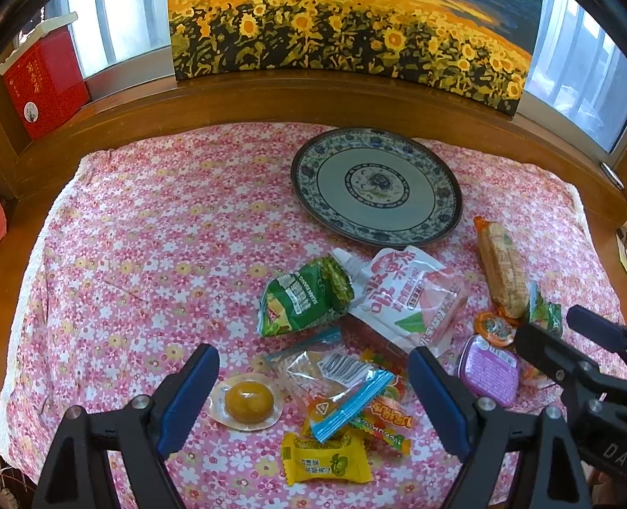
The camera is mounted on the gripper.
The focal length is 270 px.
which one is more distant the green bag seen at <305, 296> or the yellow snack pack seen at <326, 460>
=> That would be the green bag.
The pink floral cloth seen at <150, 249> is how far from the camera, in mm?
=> Roughly 197 millimetres from the viewpoint.
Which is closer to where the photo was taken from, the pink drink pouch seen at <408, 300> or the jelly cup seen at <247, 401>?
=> Pretty sure it's the jelly cup.
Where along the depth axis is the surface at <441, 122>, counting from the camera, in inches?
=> Maybe 10.9 inches.
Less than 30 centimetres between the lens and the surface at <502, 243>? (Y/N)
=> Y.
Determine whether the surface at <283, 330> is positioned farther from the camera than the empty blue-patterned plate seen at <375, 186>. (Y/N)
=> N.
